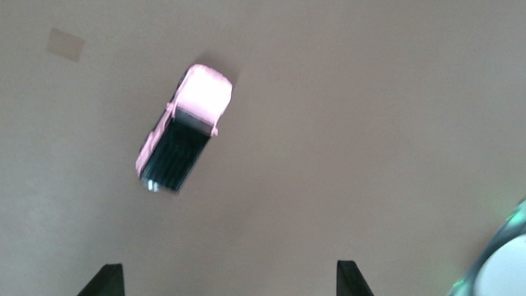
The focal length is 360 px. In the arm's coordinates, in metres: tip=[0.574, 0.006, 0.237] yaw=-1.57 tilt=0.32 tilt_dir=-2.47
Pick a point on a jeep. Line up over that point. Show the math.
Jeep: pixel (185, 138)
Going straight down, the gripper lands at: (203, 132)
Error right in the image: about -0.017 m
Error up in the image: about -0.005 m
Image right, in the arm's axes = (cos(yaw), sin(yaw)) = (cos(-1.57), sin(-1.57)) = (0.001, -1.000)
Image up, in the arm's axes = (-sin(yaw), cos(yaw)) = (1.000, 0.001)
Move = error right * image right + error up * image up = -0.017 * (0.001, -1.000) + (-0.005) * (1.000, 0.001) = (-0.005, 0.017) m
Goal = tip + move = (0.574, 0.006) + (-0.005, 0.017) = (0.569, 0.023) m
Length of the move = sqrt((-0.005)^2 + 0.017^2) = 0.018 m
Lined up to begin with (within 0.02 m)? 0.018 < 0.02, so yes
